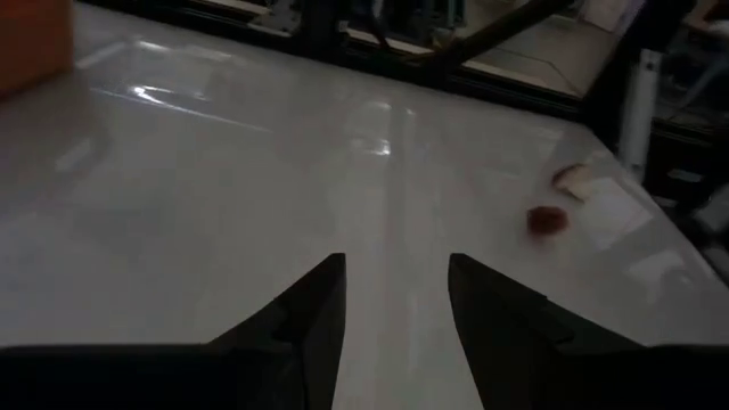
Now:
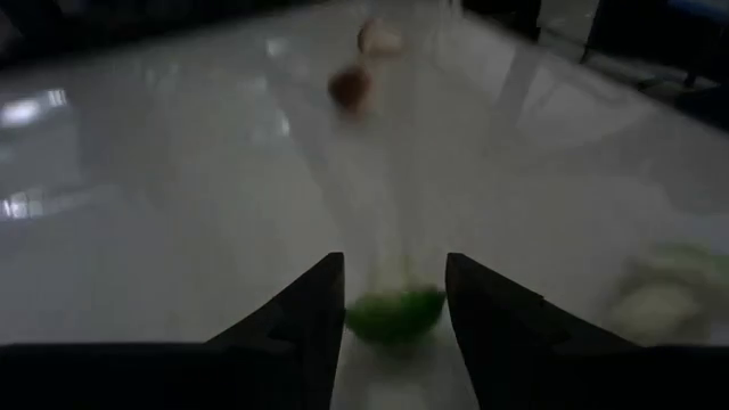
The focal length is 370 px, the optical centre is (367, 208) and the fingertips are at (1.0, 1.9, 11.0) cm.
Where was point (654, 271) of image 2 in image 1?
out of view
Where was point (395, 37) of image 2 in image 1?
[588, 186]
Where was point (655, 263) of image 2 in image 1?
out of view
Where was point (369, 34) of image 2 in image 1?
[572, 176]
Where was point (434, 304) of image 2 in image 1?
out of view
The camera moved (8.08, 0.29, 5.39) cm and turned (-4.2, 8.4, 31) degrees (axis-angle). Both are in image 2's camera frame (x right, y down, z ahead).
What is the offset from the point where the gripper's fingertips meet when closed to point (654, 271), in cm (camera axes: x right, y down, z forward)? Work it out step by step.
In image 1: out of view, so can't triangulate
Depth ≈ 11.1 cm
Right of the camera ≈ 8.8 cm
Down from the camera ≈ 1.9 cm
Offset = (right, down, depth) − fingertips = (8.8, 1.9, 11.1) − (1.0, 1.9, 11.0) = (7.8, 0.0, 0.1) cm
Between the fingers? no
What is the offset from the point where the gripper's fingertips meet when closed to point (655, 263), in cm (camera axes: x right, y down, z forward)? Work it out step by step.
In image 1: out of view, so can't triangulate
Depth ≈ 11.2 cm
Right of the camera ≈ 8.9 cm
Down from the camera ≈ 1.7 cm
Offset = (right, down, depth) − fingertips = (8.9, 1.7, 11.2) − (1.0, 1.9, 11.0) = (7.9, -0.2, 0.2) cm
Between the fingers? no
